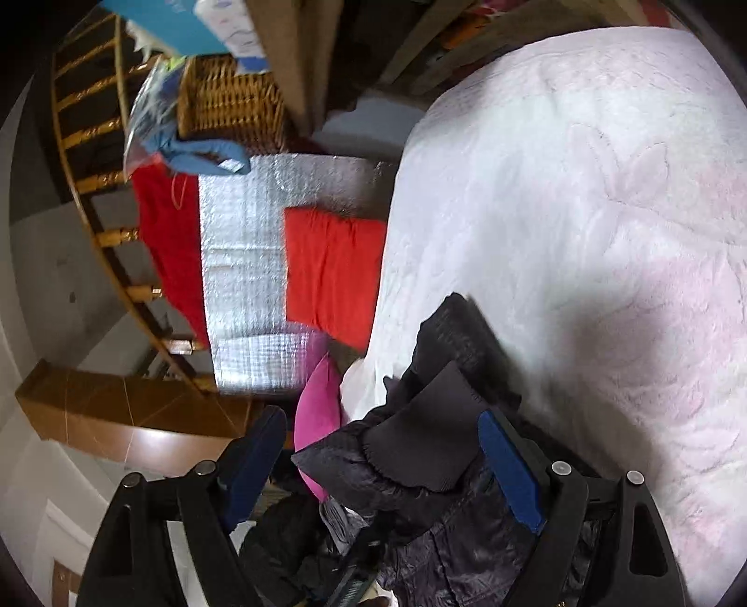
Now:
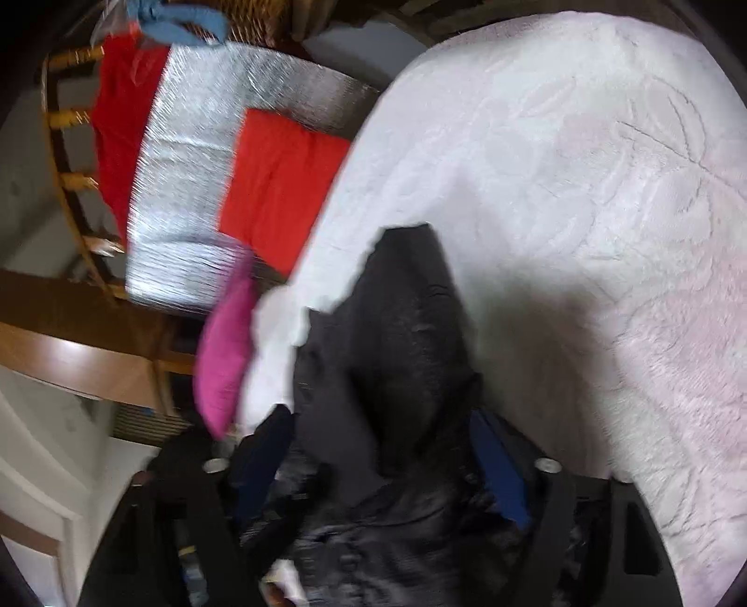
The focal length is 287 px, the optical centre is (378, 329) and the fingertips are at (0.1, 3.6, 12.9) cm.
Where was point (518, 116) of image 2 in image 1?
[493, 196]
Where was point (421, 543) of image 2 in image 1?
[485, 532]
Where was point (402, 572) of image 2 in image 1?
[475, 564]
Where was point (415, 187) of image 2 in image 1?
[441, 269]
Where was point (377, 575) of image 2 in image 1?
[459, 574]
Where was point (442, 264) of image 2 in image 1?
[479, 324]
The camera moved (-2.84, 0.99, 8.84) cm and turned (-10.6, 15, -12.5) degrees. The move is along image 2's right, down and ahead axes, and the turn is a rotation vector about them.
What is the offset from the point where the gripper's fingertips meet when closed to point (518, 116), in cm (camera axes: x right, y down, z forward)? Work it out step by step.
Same point in image 1: (493, 196)
Lens distortion: too large to triangulate
Depth by eye ≈ 15.8 cm
Right of the camera ≈ 11.0 cm
Down from the camera ≈ -16.7 cm
Offset = (right, down, depth) - fingertips = (11.0, -16.7, 15.8) - (0.1, 3.6, 12.9) = (10.9, -20.3, 2.9) cm
Between the fingers? no
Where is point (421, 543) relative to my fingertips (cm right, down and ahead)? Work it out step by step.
Same point in image 1: (485, 532)
Lens distortion: too large to triangulate
Depth by eye ≈ 15.0 cm
Right of the camera ≈ 2.9 cm
Down from the camera ≈ 14.2 cm
Offset = (right, down, depth) - fingertips = (2.9, 14.2, 15.0) - (0.1, 3.6, 12.9) = (2.8, 10.6, 2.1) cm
Between the fingers? no
